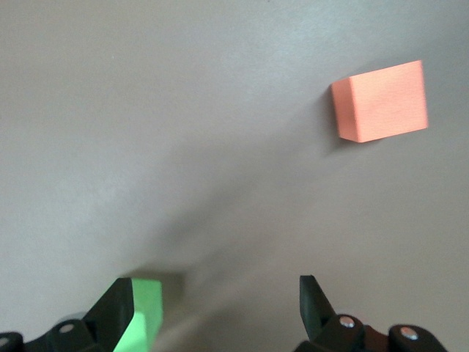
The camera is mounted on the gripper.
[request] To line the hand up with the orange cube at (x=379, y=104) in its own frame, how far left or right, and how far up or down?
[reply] right 13.5 cm, then up 11.2 cm
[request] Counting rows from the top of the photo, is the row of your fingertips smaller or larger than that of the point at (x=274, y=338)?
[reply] smaller
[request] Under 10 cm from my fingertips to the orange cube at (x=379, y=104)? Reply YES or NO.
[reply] NO
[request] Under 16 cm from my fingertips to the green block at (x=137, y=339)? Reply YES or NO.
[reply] NO
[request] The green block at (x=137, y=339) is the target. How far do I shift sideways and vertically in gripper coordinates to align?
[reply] left 10.0 cm, then down 14.1 cm
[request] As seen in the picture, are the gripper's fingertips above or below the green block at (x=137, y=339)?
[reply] above
